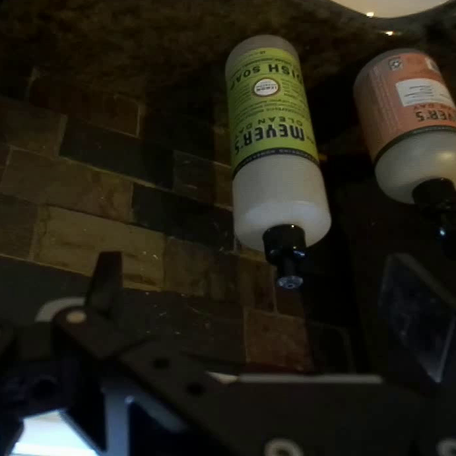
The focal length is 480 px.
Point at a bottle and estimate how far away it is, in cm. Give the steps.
Position in the image: (280, 206)
Edges: (232, 164), (318, 159)
Span in pixels = √((318 − 232)² + (164 − 159)²) = 86 px
True span ≈ 5.8 cm
Depth = focal length × true span / span in pixels = 480 × 5.8 / 86 = 32.4 cm
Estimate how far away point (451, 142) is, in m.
0.341
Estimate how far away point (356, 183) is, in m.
0.429
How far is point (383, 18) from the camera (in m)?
0.396
